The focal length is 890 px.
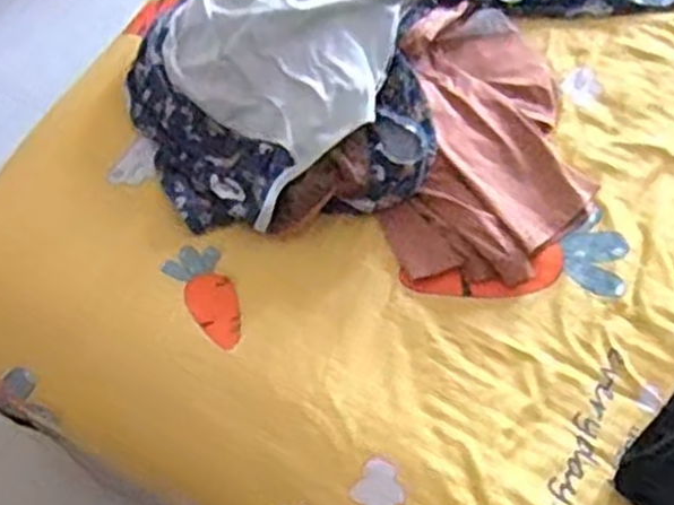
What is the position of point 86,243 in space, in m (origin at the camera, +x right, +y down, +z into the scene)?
(-0.295, -0.010, 1.081)

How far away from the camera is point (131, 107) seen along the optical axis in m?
1.15

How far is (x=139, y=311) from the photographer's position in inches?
41.37

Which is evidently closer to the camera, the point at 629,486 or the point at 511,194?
the point at 629,486

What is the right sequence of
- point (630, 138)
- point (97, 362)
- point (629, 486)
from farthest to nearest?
point (630, 138), point (97, 362), point (629, 486)

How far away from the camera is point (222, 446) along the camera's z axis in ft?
3.25

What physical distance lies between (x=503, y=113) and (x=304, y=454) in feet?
1.67

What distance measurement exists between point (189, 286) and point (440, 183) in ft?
1.05

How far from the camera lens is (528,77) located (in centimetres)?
118.4

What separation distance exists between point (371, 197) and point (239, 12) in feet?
0.93

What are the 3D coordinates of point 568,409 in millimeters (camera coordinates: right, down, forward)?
(259, 176, 973)

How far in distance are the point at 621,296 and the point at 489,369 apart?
19.2 cm

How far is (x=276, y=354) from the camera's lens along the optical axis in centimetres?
102.3

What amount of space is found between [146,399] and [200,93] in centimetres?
38.1

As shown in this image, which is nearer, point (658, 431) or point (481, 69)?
point (658, 431)

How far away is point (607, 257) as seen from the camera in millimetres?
1057

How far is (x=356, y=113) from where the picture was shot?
3.471 feet

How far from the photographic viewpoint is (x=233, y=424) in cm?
100.0

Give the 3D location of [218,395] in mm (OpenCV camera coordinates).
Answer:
(-133, 163, 1013)

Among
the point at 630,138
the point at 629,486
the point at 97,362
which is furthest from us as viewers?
the point at 630,138

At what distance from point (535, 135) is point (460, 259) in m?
0.21

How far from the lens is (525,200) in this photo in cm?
107.9

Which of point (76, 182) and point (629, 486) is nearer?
point (629, 486)
